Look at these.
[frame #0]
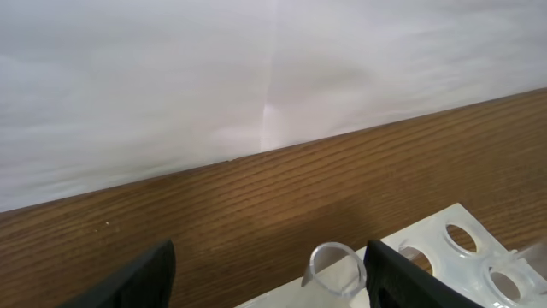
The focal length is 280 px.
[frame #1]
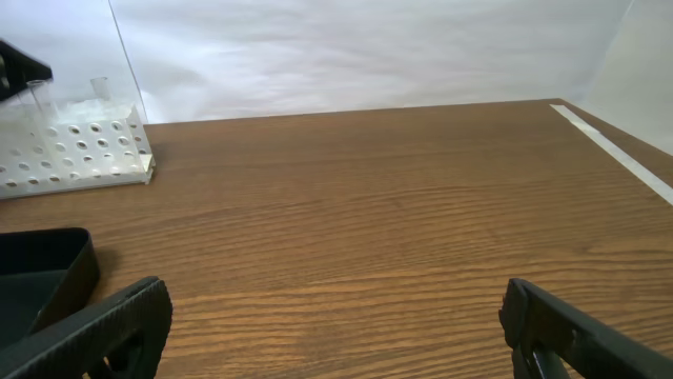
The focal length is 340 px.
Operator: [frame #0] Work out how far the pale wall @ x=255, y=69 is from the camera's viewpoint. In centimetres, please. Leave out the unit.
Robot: 22.3
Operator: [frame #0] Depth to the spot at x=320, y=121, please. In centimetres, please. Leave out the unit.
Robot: 29.6
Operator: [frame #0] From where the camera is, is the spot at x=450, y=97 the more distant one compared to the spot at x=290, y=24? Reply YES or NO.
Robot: YES
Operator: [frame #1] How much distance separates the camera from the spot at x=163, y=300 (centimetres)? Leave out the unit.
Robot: 9.5
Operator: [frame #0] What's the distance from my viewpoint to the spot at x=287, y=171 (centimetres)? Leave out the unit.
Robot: 28.0
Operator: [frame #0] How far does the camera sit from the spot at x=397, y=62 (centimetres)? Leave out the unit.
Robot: 27.5
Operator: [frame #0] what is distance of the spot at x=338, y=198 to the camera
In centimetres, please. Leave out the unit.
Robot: 26.0
